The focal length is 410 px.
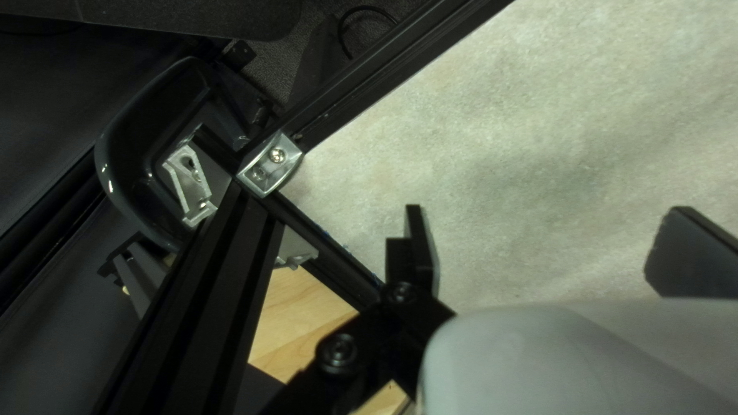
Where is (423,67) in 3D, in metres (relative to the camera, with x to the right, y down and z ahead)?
(0.027, -0.070, 0.202)

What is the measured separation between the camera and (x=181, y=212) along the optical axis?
22.9 centimetres

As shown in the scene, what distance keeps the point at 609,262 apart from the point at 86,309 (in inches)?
21.44

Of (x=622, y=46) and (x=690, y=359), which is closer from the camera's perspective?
(x=690, y=359)

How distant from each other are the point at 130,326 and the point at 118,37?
0.587 m

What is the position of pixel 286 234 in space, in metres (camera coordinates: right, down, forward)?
(-0.047, 0.015, 0.233)

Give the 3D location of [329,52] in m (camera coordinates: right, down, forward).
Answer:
(-0.096, -0.387, 1.012)

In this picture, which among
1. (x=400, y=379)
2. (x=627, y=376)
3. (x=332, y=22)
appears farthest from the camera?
(x=332, y=22)

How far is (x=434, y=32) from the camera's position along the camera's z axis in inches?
7.62

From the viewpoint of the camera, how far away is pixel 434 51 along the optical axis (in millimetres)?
198

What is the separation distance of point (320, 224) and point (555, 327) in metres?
0.199

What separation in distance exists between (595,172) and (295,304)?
0.736 feet

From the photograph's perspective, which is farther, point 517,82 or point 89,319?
point 89,319

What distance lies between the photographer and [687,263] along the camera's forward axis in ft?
0.437

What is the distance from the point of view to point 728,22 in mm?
191

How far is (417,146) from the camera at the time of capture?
0.751 feet

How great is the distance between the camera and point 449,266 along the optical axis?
0.944ft

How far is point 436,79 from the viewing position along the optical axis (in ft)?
0.676

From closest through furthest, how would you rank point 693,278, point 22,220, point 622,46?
1. point 693,278
2. point 622,46
3. point 22,220

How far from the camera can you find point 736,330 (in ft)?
0.243

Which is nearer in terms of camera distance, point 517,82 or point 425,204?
point 517,82

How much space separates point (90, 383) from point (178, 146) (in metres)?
0.388

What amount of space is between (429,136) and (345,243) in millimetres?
93
